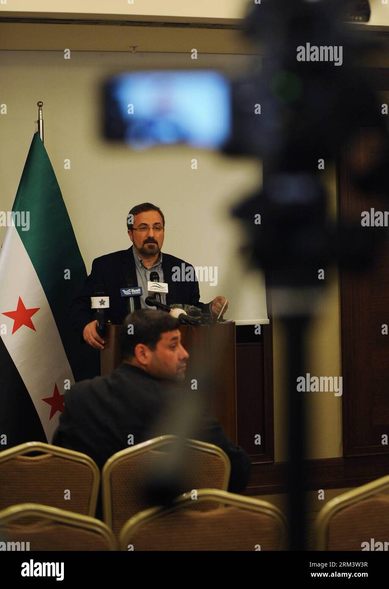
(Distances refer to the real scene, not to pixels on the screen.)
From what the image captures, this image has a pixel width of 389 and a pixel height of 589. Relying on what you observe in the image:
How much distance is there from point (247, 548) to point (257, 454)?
3082mm

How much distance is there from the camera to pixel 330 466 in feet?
14.7

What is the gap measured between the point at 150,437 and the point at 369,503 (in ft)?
2.44

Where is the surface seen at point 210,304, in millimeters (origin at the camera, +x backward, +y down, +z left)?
(-3197, 52, -84)

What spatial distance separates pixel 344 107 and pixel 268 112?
49mm

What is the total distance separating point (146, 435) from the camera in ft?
6.37

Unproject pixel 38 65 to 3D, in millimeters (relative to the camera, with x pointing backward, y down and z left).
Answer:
(-4148, -1558, 1061)

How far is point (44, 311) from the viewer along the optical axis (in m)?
3.85

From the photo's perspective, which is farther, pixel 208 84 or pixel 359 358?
pixel 359 358

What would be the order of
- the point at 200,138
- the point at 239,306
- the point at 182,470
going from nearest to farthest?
the point at 239,306, the point at 182,470, the point at 200,138

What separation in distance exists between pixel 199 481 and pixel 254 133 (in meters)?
1.62

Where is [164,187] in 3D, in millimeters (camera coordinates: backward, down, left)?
(-4297, -752, 209)

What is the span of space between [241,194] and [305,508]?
0.66 ft

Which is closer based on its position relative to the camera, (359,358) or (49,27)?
(49,27)

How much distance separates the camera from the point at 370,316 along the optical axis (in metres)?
4.52

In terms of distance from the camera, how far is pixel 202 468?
1.86 meters

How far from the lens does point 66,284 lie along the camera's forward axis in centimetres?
395

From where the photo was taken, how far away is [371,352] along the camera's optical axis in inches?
178

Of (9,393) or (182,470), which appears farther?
(9,393)

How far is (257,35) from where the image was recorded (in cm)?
38

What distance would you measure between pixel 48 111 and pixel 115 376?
2.67 meters

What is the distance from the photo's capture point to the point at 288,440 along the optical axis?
361 mm

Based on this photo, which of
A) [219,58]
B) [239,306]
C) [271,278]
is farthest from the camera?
[219,58]
